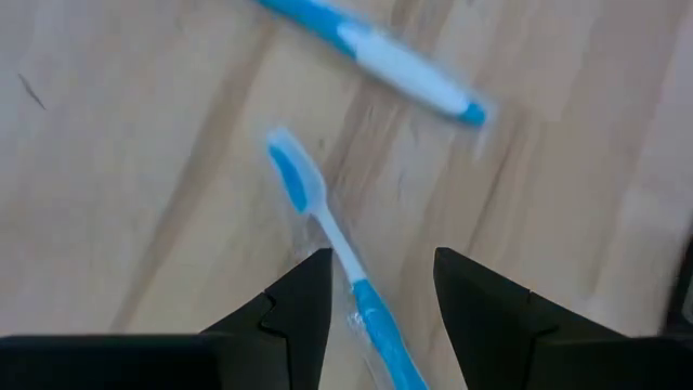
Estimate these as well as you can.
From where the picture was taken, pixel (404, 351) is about 5.5 in away.
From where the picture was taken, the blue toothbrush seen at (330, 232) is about 5.5 in away.
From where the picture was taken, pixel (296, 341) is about 2.5 in away.
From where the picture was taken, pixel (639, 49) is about 6.9 in away.
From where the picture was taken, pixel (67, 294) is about 4.8 in away.
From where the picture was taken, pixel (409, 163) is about 5.9 in away.
